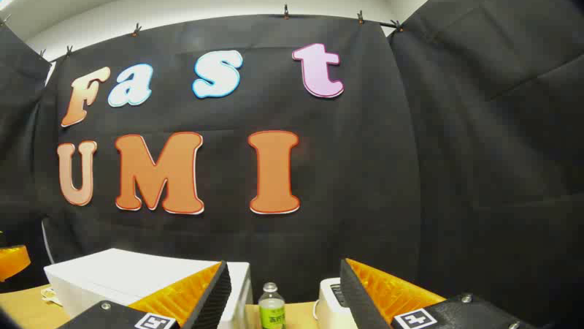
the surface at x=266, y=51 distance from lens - 32.4 inches
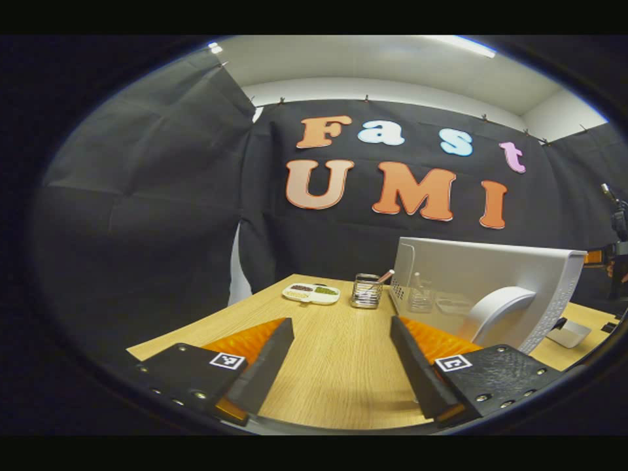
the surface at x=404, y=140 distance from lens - 33.9 inches
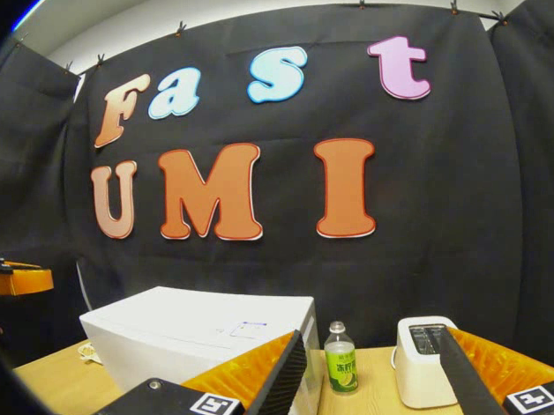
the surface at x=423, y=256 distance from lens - 26.8 inches
